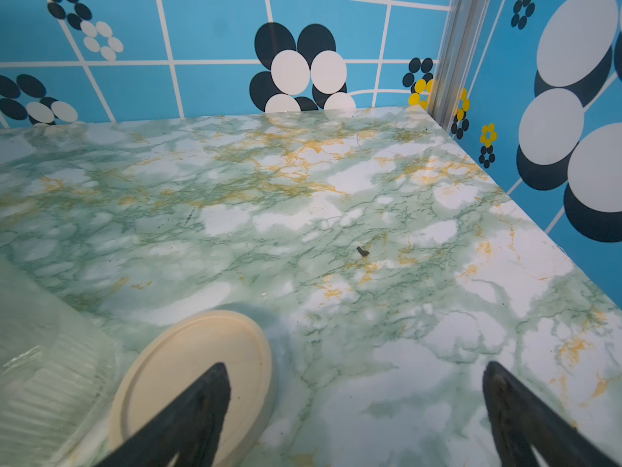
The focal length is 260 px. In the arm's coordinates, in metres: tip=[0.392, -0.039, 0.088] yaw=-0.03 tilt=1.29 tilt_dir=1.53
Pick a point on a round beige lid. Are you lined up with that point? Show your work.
Round beige lid: at (219, 336)
Going straight down, the gripper lands at: (341, 431)
Error right in the image ≈ -0.079 m
Error up in the image ≈ 0.040 m
Image right, in the arm's axes = (cos(yaw), sin(yaw)) = (cos(-0.03), sin(-0.03)) = (1.000, -0.030)
Image up, in the arm's axes = (-sin(yaw), cos(yaw)) = (0.030, 1.000)
Move = error right × image right + error up × image up = -0.079 × (1.000, -0.030) + 0.040 × (0.030, 1.000) = (-0.078, 0.042) m
Goal = tip + move = (0.392, -0.039) + (-0.078, 0.042) = (0.314, 0.003) m
Distance to move = √((-0.078)² + 0.042²) = 0.089 m
Lined up (within 0.02 m)? 0.089 ≥ 0.02, so no
